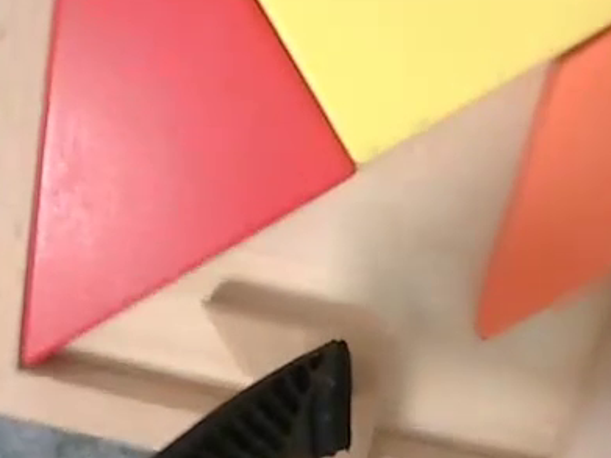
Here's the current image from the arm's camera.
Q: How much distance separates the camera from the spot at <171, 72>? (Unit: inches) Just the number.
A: 4.5
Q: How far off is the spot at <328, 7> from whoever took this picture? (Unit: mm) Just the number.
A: 109
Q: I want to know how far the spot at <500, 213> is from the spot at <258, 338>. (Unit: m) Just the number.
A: 0.050
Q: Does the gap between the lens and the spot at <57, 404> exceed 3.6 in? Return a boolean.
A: True
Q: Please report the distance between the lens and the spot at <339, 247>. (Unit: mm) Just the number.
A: 127
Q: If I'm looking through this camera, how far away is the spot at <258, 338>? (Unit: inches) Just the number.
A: 5.3
